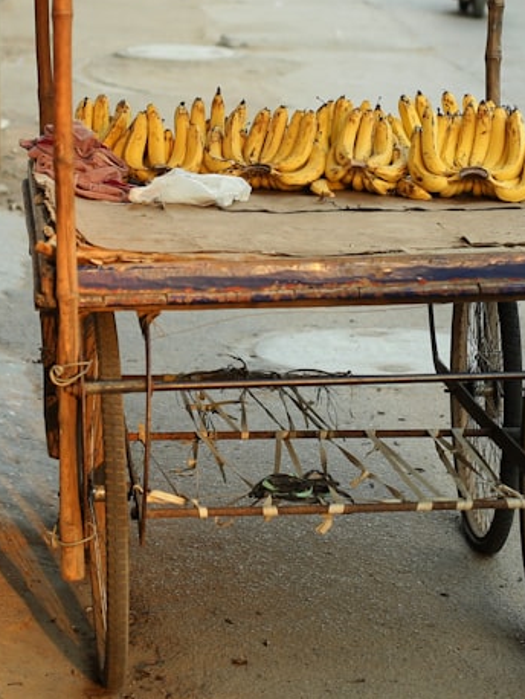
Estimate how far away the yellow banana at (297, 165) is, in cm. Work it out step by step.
Endpoints: (300, 134), (300, 189)
Real size ~ 16.2 cm
Apparent size = 189 - 134 = 55 px
Focal length ~ 1650 px
Distance from the camera = focal length * real size / apparent size = 1650 * 16.2 / 55 = 486.0 cm
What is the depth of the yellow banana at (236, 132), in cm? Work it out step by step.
Endpoints: (241, 99), (233, 162)
Real size ~ 19.3 cm
Apparent size = sqrt((241 - 233)**2 + (162 - 99)**2) = 64 px
Distance from the camera = focal length * real size / apparent size = 1650 * 19.3 / 64 = 497.6 cm
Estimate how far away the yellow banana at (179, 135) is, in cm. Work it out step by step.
Endpoints: (179, 104), (181, 168)
Real size ~ 19.6 cm
Apparent size = sqrt((181 - 179)**2 + (168 - 104)**2) = 64 px
Distance from the camera = focal length * real size / apparent size = 1650 * 19.6 / 64 = 505.3 cm
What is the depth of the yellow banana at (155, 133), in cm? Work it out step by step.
Endpoints: (155, 106), (155, 171)
Real size ~ 19.6 cm
Apparent size = 171 - 106 = 65 px
Distance from the camera = focal length * real size / apparent size = 1650 * 19.6 / 65 = 497.5 cm
